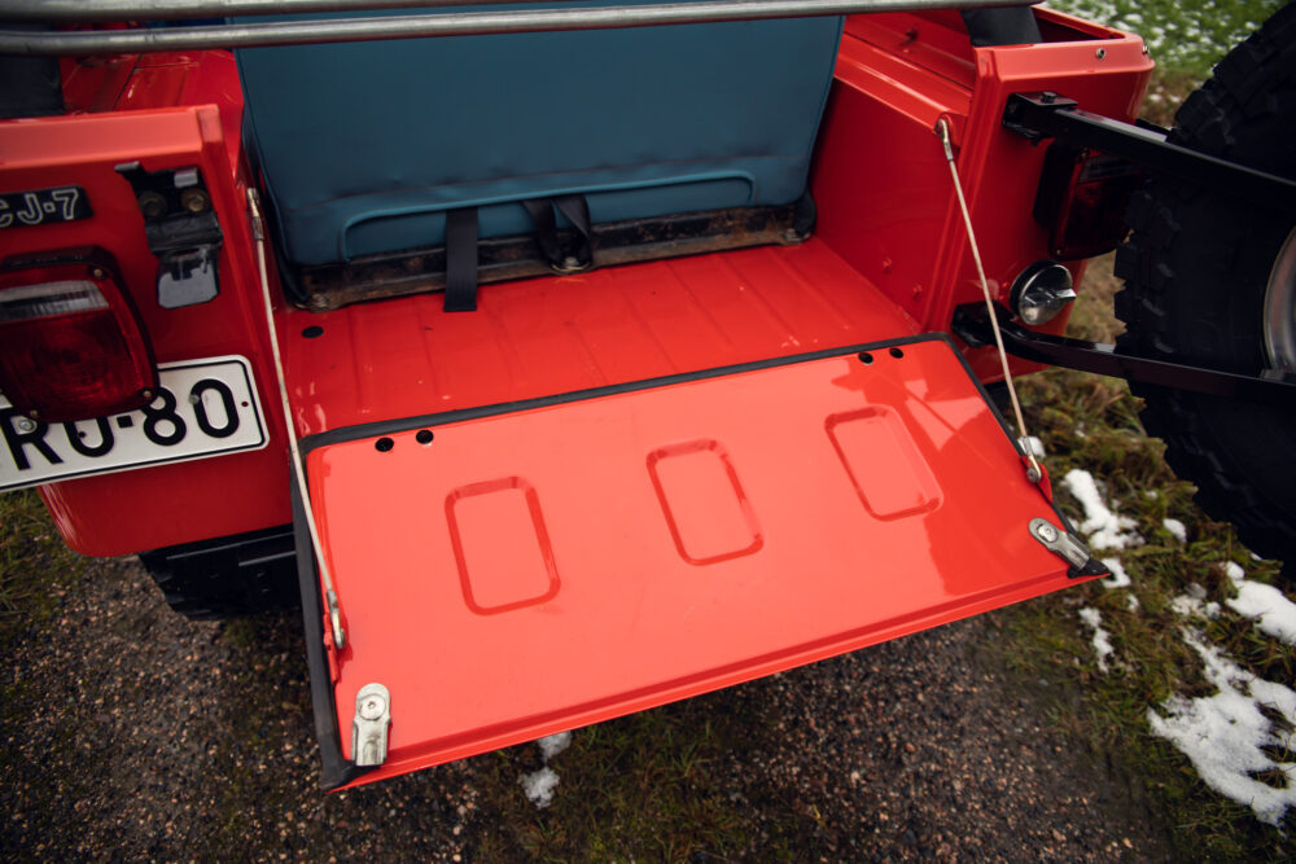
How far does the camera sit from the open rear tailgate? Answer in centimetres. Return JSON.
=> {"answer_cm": 120}
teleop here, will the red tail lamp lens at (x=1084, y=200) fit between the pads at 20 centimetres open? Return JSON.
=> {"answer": true}
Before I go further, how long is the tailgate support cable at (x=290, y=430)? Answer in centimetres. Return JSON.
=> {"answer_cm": 53}
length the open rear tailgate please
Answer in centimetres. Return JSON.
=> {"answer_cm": 92}
